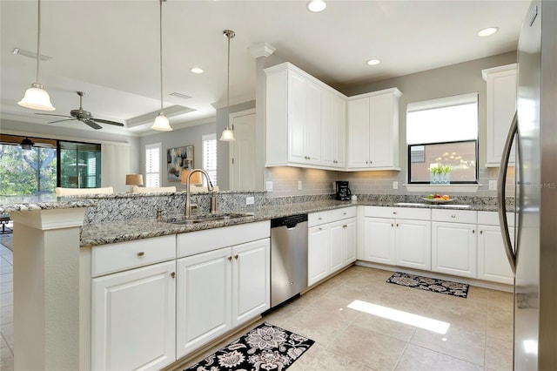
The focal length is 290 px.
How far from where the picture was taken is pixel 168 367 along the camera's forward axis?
5.70 ft

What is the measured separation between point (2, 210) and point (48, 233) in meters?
0.20

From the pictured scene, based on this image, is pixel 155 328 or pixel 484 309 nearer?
pixel 155 328

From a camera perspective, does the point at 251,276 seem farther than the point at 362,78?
No

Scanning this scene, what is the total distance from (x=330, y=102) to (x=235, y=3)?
180cm

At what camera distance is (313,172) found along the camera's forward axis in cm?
424

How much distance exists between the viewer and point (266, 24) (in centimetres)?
282

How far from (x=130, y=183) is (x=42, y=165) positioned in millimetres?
2492

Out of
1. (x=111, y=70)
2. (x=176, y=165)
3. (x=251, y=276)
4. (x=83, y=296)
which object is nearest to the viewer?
(x=83, y=296)

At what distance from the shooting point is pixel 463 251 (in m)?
3.20

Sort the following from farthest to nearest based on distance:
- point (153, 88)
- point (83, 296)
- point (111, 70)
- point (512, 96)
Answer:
point (153, 88)
point (111, 70)
point (512, 96)
point (83, 296)

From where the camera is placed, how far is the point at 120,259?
146 centimetres

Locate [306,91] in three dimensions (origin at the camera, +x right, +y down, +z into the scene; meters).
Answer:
(0.34, -1.12, 3.43)

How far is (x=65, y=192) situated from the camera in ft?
9.57

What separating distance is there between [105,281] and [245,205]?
1771 millimetres

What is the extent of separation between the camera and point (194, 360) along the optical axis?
73.3 inches

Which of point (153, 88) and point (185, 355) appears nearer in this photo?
point (185, 355)

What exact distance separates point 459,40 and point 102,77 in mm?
4746

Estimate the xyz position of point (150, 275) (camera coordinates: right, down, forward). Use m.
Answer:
(-0.70, 0.50, 1.58)

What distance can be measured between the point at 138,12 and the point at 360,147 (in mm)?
3119

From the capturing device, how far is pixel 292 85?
3.21 meters

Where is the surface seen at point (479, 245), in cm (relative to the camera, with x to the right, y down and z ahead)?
(218, 65, 311)

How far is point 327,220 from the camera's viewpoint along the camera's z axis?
3.25 m
